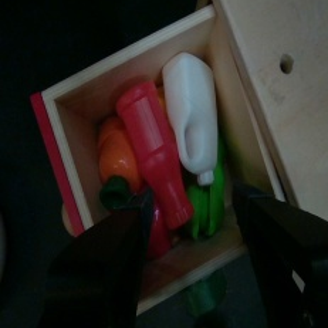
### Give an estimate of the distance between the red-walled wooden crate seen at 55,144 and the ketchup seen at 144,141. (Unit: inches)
2.0 inches

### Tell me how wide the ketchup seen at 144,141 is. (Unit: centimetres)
2.7 centimetres

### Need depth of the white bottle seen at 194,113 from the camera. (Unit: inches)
5.9 inches

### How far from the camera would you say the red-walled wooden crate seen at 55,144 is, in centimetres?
12.6 centimetres

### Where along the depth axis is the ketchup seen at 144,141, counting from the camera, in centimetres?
14.4 centimetres

